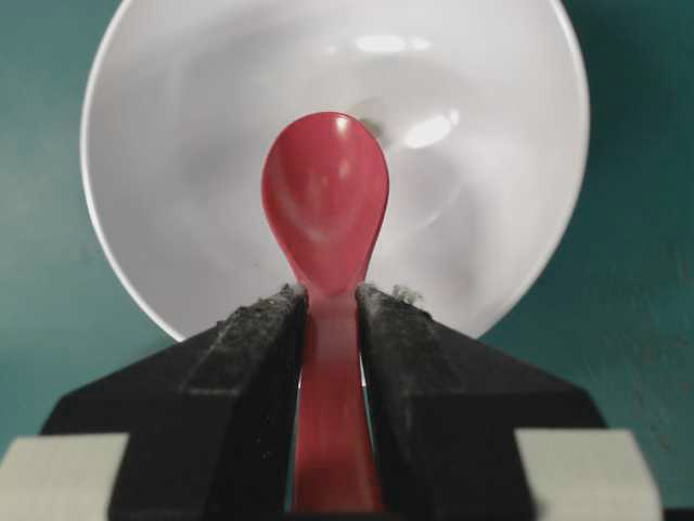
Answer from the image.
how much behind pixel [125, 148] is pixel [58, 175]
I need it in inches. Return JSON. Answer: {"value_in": 3}
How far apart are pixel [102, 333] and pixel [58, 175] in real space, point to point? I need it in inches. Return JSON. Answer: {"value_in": 3}
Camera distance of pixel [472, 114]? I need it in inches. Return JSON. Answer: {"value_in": 9}
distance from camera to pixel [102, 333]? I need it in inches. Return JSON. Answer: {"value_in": 11}
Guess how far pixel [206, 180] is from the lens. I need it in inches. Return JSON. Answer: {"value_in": 9}
